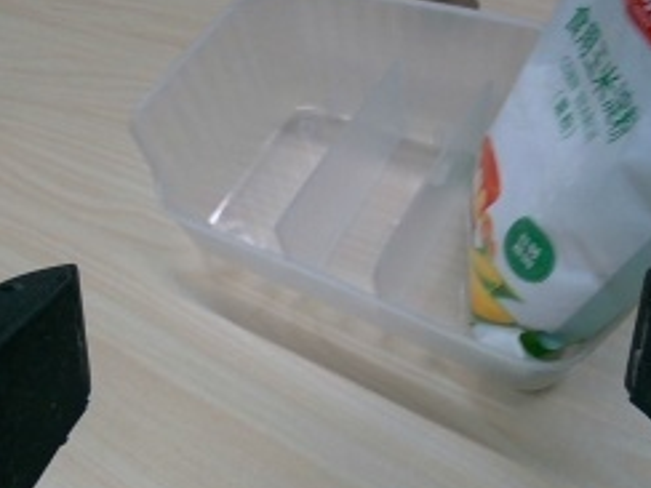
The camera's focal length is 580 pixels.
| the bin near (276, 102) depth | 37.7 centimetres |
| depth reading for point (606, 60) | 19.1 centimetres |
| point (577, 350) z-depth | 23.3 centimetres |
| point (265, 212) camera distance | 35.4 centimetres |
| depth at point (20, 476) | 7.1 centimetres |
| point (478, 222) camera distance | 24.9 centimetres |
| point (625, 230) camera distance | 18.5 centimetres |
